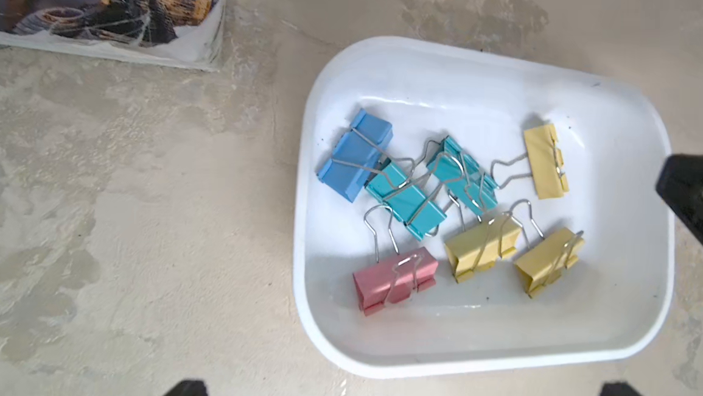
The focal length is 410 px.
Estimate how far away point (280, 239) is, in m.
0.249
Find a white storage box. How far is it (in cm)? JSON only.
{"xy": [440, 90], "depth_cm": 27.0}
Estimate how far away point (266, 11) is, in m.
0.250
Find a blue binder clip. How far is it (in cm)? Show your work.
Pixel: (359, 151)
Edges: (335, 190), (382, 119)
Apparent size = √((382 − 335)² + (190 − 119)²) = 85 px
True size ≈ 5.1 cm
Distance from the camera = focal length × true size ÷ apparent size = 410 × 5.1 ÷ 85 = 24.6 cm
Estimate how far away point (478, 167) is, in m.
0.285
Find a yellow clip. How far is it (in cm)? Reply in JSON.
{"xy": [542, 265], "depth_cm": 28.9}
